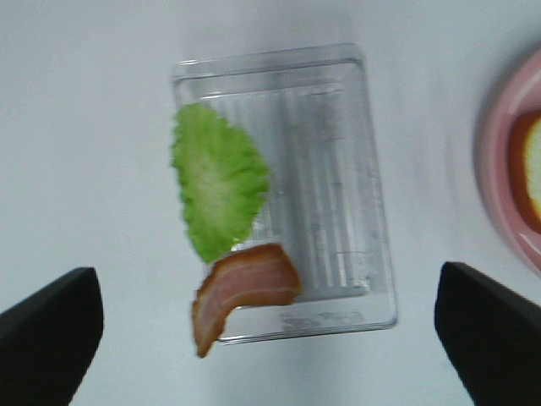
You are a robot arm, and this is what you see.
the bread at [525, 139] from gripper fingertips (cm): 28.0
